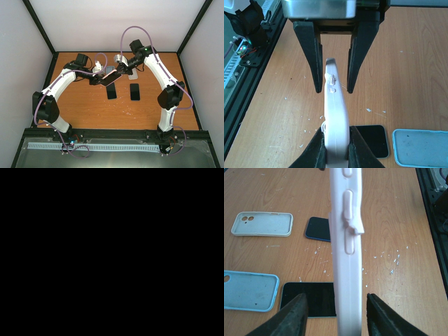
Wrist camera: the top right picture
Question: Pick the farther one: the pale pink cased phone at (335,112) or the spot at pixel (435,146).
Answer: The spot at pixel (435,146).

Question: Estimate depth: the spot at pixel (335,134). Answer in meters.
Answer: 0.072 m.

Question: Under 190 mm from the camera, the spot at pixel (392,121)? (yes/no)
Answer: No.

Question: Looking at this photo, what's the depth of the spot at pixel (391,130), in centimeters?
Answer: 34.6 cm.

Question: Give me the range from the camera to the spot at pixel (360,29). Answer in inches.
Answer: 5.3 in.

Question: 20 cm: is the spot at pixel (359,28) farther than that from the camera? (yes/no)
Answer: No.

